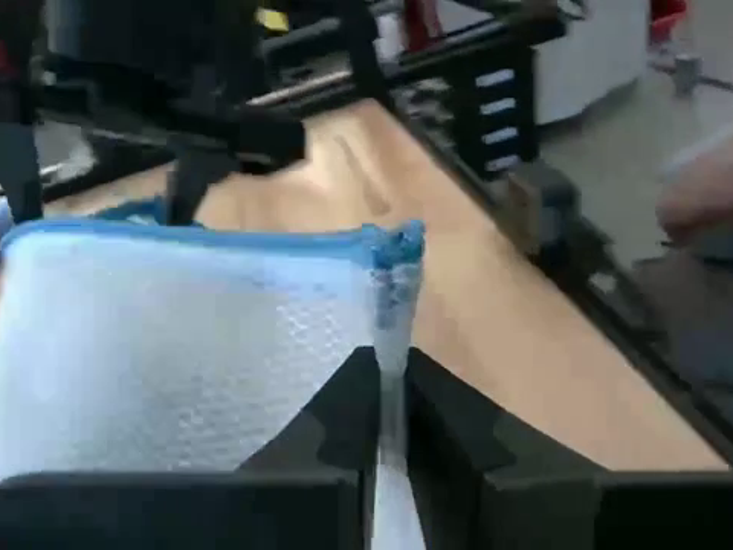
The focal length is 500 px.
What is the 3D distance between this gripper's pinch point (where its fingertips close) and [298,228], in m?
0.345

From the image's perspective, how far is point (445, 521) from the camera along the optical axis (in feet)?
0.244

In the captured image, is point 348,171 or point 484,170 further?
point 484,170

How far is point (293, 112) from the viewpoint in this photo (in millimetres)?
685

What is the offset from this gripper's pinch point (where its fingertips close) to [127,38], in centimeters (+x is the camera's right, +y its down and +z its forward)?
(-9.3, -10.7, 6.8)

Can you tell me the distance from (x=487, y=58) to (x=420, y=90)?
0.324ft

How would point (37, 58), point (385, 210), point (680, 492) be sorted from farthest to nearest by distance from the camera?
point (385, 210) > point (37, 58) > point (680, 492)

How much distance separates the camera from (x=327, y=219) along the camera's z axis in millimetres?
448

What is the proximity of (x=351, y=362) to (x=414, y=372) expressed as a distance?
1.2 cm

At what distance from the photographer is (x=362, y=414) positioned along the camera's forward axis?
0.238 feet

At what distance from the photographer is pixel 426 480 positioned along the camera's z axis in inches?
3.23

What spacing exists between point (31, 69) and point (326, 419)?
216 mm

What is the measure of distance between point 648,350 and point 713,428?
4.8 centimetres

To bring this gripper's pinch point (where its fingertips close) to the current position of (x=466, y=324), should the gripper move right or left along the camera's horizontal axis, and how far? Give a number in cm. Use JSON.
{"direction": "right", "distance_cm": 5.5}

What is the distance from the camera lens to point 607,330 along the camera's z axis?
0.893ft

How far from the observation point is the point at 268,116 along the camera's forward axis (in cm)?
25.3

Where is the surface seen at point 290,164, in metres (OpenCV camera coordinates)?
(-0.041, -0.059, 0.264)

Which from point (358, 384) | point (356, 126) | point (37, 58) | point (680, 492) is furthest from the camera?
point (356, 126)

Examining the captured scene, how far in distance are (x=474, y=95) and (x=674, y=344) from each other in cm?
55.0

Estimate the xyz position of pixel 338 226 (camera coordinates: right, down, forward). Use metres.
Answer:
(-0.025, -0.042, 0.430)

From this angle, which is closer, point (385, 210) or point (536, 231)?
point (536, 231)

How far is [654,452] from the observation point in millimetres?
217

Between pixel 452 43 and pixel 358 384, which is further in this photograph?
pixel 452 43

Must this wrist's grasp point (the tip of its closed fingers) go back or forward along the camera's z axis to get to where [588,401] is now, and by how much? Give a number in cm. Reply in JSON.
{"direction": "forward", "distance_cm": 13.3}

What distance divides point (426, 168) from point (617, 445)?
0.325 metres

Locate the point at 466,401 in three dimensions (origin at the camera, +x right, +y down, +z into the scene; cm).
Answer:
(1.6, 2.0, 7.8)

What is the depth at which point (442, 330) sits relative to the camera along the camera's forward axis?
0.991 feet
